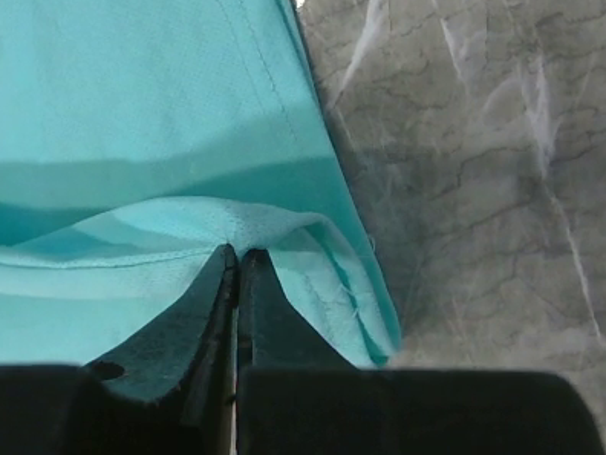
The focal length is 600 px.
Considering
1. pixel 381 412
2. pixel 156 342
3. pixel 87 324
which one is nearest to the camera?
pixel 381 412

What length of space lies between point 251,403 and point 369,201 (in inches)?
6.01

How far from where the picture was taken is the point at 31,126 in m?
0.214

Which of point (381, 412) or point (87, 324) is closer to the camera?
point (381, 412)

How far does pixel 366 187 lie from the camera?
18.2cm

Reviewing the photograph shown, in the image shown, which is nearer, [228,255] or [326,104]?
[228,255]

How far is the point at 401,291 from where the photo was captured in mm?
192

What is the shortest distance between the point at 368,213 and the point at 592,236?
61 millimetres

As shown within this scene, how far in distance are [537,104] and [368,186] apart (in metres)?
0.052

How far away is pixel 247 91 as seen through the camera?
0.182 m

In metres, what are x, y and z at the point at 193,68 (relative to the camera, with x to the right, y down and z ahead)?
(-0.034, -0.050, 0.184)

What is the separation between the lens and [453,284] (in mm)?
185

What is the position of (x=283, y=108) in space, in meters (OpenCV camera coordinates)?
(-0.006, -0.036, 0.180)

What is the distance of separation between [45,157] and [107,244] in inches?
1.68

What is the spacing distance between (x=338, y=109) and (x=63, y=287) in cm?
12.3

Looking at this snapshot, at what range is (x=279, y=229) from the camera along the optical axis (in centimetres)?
16.6

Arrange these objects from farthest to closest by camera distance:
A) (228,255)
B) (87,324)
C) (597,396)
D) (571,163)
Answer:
(87,324)
(597,396)
(571,163)
(228,255)

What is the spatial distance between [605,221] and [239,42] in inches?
4.45

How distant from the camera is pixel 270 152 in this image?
18.7 centimetres

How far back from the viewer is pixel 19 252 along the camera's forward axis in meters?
0.224

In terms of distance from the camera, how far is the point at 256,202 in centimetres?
19.5

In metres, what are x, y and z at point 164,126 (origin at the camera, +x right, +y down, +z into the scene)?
(-0.046, -0.034, 0.196)

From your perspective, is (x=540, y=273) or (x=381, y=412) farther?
(x=540, y=273)
